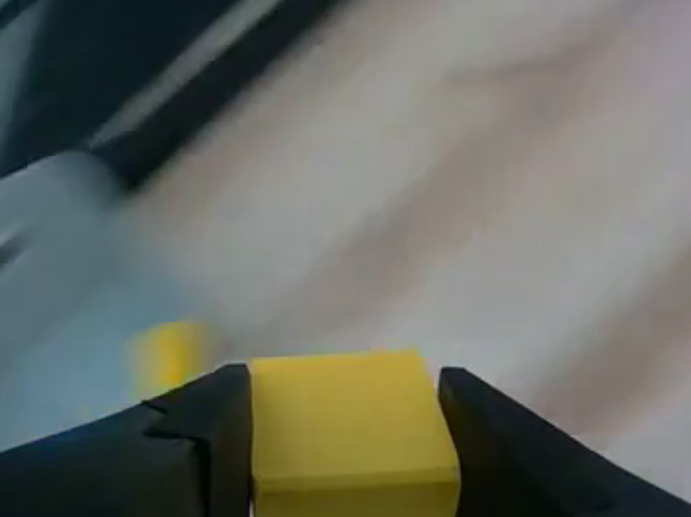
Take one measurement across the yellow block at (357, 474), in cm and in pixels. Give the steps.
True span ≈ 2.9 cm
Endpoints: (252, 480), (458, 470)
Span in pixels = √((458 - 252)² + (480 - 470)²) = 206 px
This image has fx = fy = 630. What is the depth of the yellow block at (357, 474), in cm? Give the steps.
Distance from the camera = focal length · true span / span in pixels = 630 · 2.9 / 206 = 8.9 cm
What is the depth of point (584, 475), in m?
0.069
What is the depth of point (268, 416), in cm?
9.7
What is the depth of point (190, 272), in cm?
29.8
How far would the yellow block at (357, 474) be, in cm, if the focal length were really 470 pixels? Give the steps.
Distance from the camera = focal length · true span / span in pixels = 470 · 2.9 / 206 = 6.6 cm
